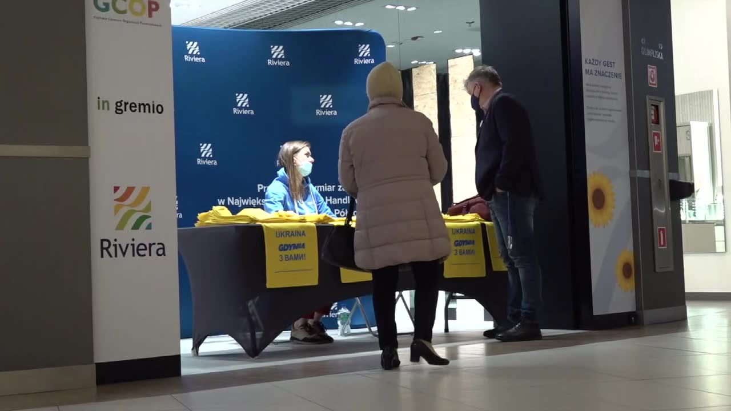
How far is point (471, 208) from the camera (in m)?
6.70
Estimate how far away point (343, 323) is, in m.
7.28
